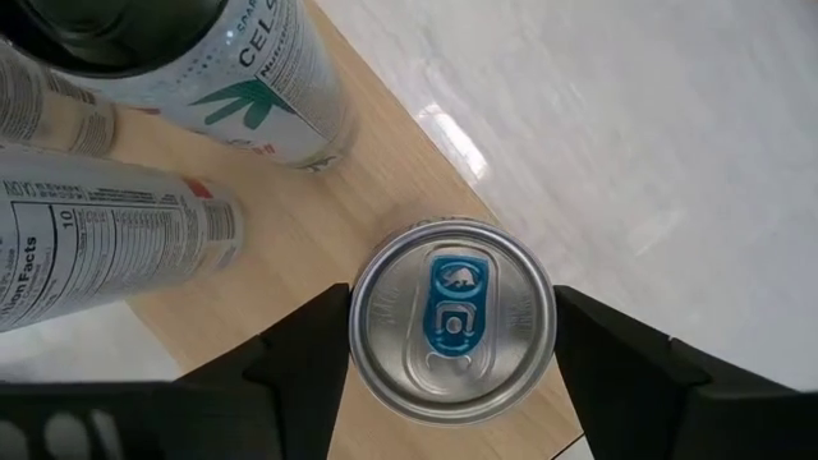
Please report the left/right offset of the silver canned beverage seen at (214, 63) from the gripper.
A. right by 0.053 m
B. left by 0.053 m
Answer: B
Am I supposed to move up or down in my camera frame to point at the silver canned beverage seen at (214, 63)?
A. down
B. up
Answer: B
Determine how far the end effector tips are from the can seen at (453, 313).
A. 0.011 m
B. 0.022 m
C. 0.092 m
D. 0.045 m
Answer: A
